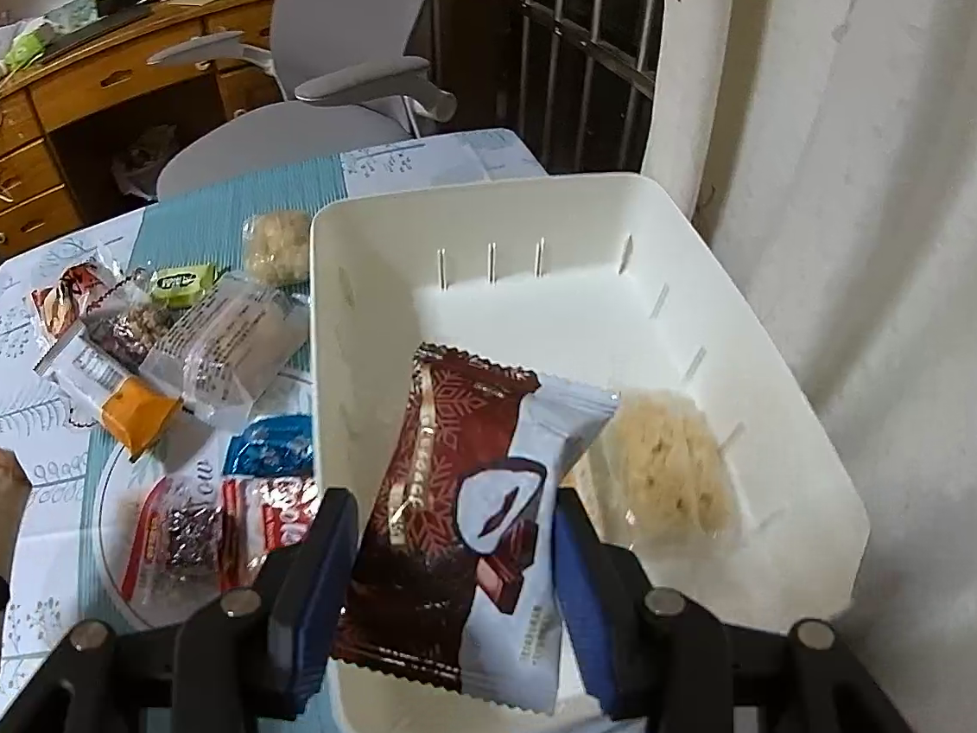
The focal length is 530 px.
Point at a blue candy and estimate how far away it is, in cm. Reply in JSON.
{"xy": [272, 452], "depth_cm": 29.5}
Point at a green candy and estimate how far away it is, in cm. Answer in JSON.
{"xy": [181, 283], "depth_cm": 40.2}
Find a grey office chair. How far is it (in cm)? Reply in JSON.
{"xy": [363, 3], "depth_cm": 78.9}
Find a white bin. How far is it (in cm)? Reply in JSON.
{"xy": [720, 330], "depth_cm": 30.2}
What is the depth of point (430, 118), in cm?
91.3
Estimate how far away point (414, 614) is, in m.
0.107
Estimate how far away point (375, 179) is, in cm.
51.0
